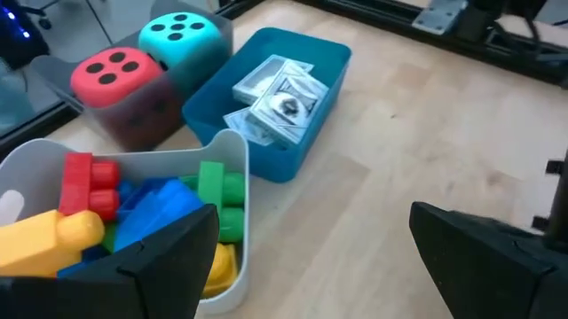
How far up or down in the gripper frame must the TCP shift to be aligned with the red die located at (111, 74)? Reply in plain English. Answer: The red die located at (111, 74) is 4.1 centimetres up.
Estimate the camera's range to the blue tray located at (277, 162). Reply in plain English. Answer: Approximately 26.8 centimetres.
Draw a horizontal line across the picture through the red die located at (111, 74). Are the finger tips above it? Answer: No.
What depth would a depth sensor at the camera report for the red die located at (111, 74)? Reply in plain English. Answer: Depth: 28.5 centimetres.
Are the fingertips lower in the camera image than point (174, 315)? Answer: No.
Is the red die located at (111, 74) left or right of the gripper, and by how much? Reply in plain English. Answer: 18.6 centimetres left, approximately.
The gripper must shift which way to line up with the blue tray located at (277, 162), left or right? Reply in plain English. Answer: Left, that's it.
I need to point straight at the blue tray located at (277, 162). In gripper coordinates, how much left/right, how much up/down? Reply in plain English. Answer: The alignment correction needed for the blue tray located at (277, 162) in the gripper frame is 1.9 centimetres left and 3.6 centimetres down.
